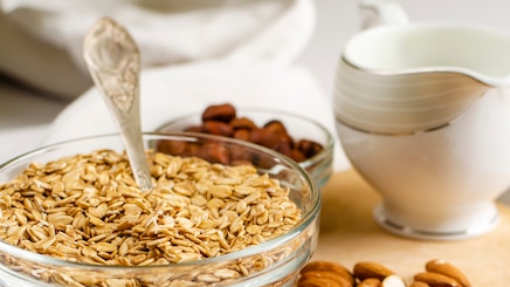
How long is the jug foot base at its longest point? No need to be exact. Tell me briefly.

Around 5 cm long.

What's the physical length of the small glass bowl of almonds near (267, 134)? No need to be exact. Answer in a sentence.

It's 8 cm long.

